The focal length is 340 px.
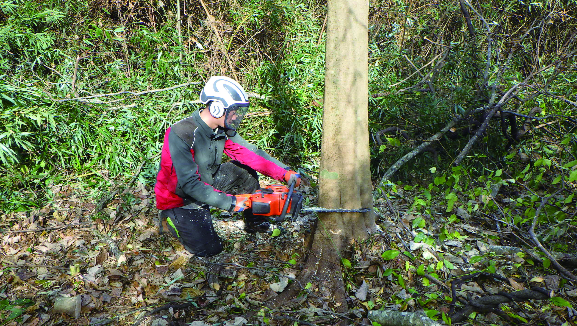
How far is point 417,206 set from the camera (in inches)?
119

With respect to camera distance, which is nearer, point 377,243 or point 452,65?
point 377,243

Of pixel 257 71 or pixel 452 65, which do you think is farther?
pixel 257 71

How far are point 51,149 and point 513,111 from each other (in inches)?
197

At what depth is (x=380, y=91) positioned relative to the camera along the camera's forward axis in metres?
4.38

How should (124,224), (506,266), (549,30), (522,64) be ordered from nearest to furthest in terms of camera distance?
(506,266) → (124,224) → (522,64) → (549,30)

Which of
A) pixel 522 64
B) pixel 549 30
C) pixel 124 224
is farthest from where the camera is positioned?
pixel 549 30

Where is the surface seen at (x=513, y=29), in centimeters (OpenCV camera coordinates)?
(337, -200, 514)

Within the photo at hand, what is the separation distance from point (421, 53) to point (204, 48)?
10.4 feet

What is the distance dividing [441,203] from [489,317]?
3.99 ft

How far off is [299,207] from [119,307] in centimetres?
138

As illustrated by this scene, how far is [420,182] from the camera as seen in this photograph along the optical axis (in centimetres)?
369

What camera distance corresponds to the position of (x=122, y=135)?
13.7 ft

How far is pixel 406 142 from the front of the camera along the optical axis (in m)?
3.73

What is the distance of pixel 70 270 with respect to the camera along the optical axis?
261 centimetres

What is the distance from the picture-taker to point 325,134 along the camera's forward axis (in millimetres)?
2348

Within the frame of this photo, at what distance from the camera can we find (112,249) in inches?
114

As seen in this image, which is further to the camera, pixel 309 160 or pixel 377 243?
pixel 309 160

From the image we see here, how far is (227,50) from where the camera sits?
479cm

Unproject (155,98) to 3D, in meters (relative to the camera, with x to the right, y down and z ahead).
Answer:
(-1.70, -0.82, 4.36)

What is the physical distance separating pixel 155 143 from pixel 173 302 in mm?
2392

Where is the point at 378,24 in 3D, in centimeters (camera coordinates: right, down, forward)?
(136, -208, 518)

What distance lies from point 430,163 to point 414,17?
103 inches
